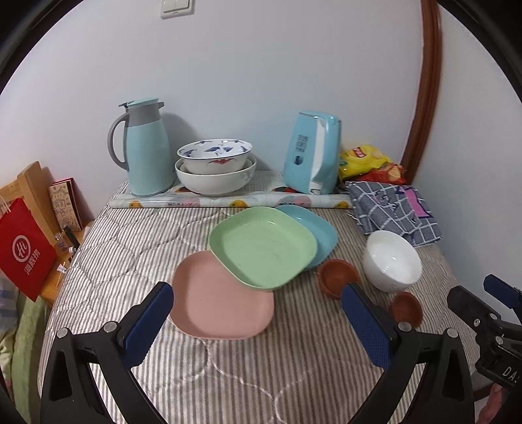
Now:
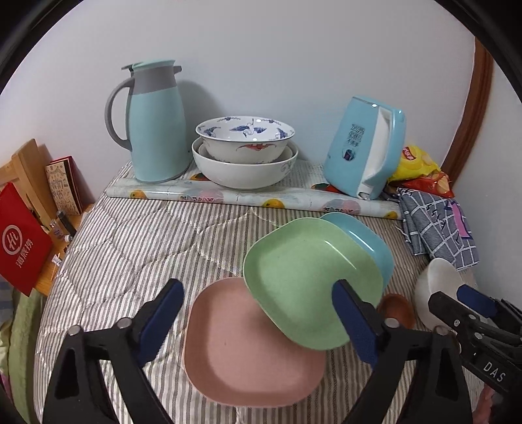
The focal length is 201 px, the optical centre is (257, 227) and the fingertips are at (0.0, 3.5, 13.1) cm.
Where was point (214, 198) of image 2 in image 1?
[193, 202]
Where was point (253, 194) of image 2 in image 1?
[223, 198]
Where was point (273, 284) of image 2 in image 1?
[232, 253]
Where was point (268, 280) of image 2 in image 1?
[230, 251]
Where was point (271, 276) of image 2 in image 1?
[232, 248]
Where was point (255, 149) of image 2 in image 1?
[220, 163]
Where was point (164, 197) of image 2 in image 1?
[155, 205]
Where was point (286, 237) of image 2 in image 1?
[241, 221]
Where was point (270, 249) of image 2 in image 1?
[229, 229]
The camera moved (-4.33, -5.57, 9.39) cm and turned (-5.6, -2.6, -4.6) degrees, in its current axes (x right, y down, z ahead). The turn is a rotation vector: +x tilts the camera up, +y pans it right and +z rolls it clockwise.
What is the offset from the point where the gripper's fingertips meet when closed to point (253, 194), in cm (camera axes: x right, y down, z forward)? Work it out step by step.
Match in image 1: (223, 198)
Lens distortion: too large to triangulate
Depth by eye ≈ 33.6 cm
Right of the camera = (x - centre x) · depth / focal length = (253 - 257) · 33.6 / 201 = -0.7 cm
Down from the camera = (y - centre y) · depth / focal length = (194 - 227) · 33.6 / 201 = -5.5 cm
From the fingertips = (right, down, depth) - fingertips = (-0.7, -5.5, 33.6) - (0.0, 3.5, 13.1) = (-0.7, -9.0, 20.5) cm
Between the fingers? no
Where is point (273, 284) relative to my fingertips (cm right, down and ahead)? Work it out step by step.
Match in image 1: (232, 253)
Lens distortion: small
Without the rotation = (232, 253) rotated by (5.6, 2.6, 4.6) degrees = (240, 231)
Disparity in y = 231 - 284 = -53 px
Pixels from centre = 231 - 227 = 4 px
Depth = (focal length · move down - pixels from centre · move ahead) / disparity = (201 · (-5.57) - 4 · 9.39) / (-53) = (-1119.57 - 37.56) / (-53) = -1157.13 / (-53) = 21.8 cm
Right of the camera ≈ 1.7 cm
Down from the camera ≈ 6.5 cm
From the fingertips = (right, down, depth) - fingertips = (1.7, 6.5, 21.8) - (0.0, 3.5, 13.1) = (1.7, 3.0, 8.7) cm
Between the fingers? no
